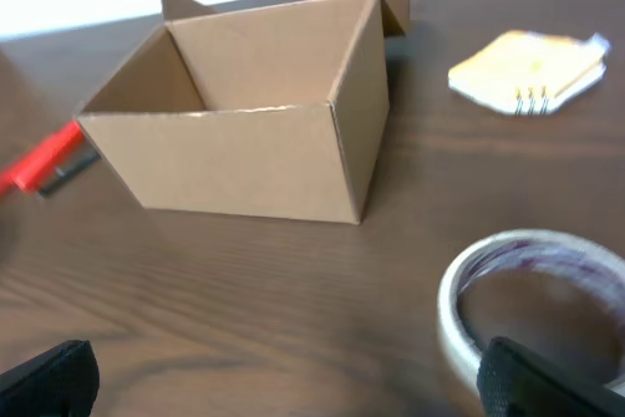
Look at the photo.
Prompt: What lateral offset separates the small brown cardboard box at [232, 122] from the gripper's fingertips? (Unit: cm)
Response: left by 3.1 centimeters

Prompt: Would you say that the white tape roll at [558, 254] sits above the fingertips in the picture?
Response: yes

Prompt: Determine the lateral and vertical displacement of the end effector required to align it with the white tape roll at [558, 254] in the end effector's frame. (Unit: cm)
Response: right by 14.3 centimeters and down by 3.2 centimeters

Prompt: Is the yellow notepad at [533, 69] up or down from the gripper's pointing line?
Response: up

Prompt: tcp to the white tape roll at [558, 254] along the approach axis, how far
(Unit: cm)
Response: roughly 11.4 centimeters

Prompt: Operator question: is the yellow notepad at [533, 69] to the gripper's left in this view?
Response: no

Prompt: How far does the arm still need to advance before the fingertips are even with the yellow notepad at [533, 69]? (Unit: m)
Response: roughly 0.259 meters

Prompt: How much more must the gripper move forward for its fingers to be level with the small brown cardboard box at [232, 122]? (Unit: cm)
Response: roughly 16.3 centimeters

